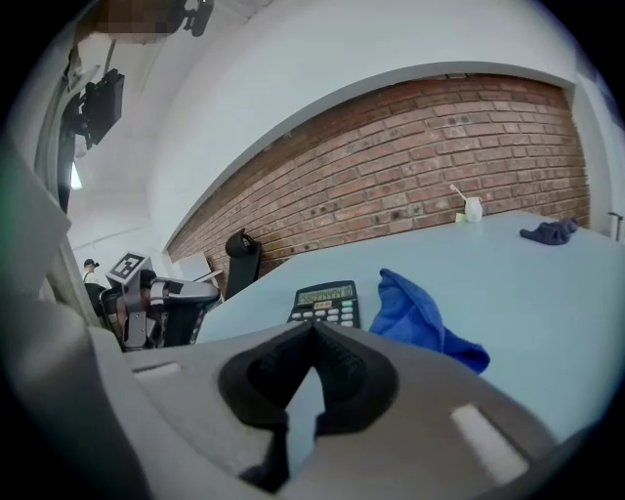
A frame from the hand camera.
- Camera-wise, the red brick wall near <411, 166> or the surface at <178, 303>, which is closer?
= surface at <178, 303>
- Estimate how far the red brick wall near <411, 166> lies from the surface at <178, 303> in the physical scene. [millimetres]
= 837
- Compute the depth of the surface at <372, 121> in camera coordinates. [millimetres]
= 524
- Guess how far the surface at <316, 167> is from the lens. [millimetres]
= 708
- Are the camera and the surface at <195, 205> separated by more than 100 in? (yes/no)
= no
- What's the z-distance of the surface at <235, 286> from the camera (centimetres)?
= 94.8
